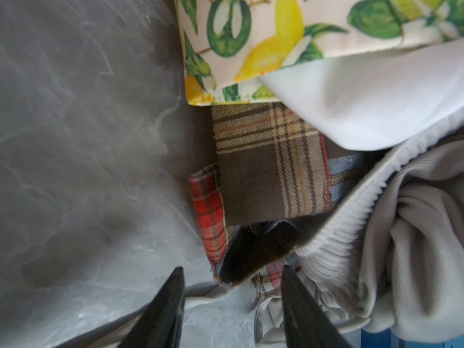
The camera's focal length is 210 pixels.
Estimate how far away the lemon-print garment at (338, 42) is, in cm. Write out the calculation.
Physical size ≈ 9.9 cm
Opposite edges: (182, 42), (442, 42)
Apparent size = 442 - 182 = 260 px
Depth = focal length * physical size / apparent size = 210 * 9.9 / 260 = 8.0 cm
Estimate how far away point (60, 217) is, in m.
0.09
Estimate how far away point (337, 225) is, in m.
0.11
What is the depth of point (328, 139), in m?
0.10
